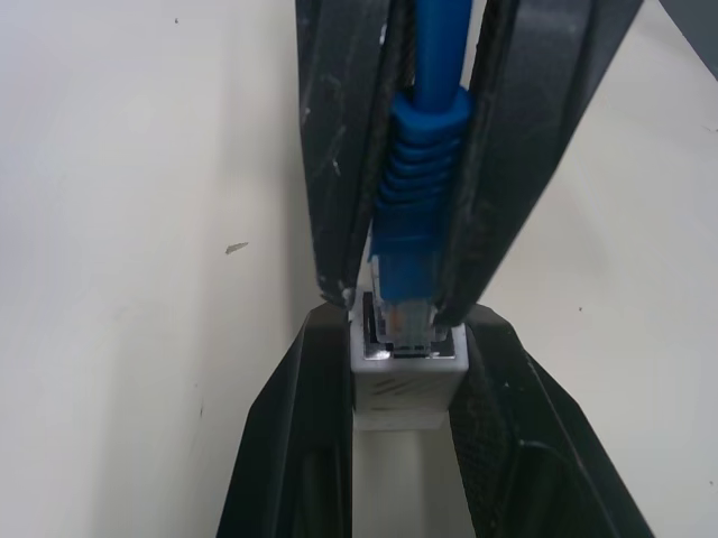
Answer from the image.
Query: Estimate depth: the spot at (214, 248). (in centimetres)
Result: 12.8
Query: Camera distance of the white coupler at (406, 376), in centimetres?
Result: 7.4
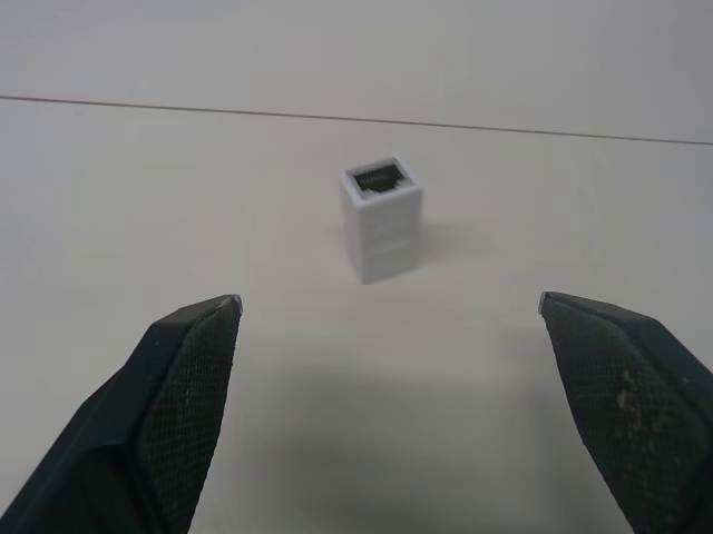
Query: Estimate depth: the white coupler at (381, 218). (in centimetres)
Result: 12.9
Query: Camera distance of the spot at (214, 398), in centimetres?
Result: 8.1
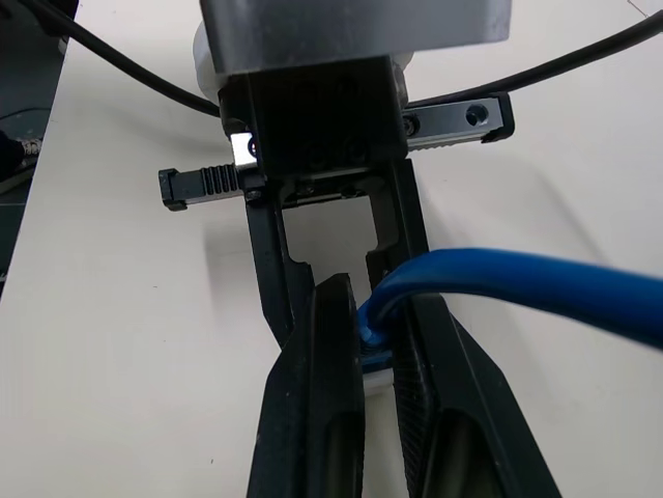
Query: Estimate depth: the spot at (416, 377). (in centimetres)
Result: 6.7
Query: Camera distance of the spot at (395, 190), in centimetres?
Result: 11.3
